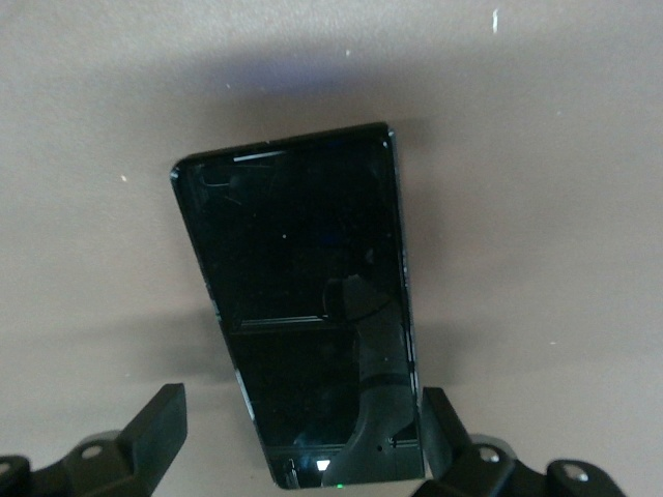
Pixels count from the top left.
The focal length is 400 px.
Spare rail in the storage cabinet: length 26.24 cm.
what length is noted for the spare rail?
The spare rail is noted as 26.24 cm long.
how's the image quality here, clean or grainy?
It's a bit grainy and soft, with muted colours.
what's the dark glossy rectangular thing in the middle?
It looks like a black smartphone with its screen off.
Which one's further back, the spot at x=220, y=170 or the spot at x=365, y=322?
The spot at x=365, y=322
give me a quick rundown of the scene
A black phone with a dark, reflective screen is in view over a plain greyish-beige surface with a few small light specks. Two black gripper fingers come in from the bottom left and bottom right, on either side of the phone's lower end. Soft shadows fall on the surface around it.
